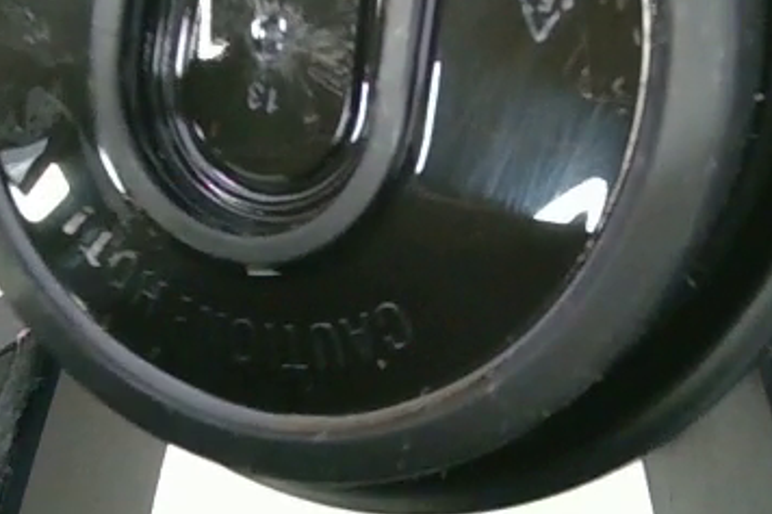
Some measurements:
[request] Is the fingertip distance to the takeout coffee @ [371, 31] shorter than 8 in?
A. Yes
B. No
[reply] A
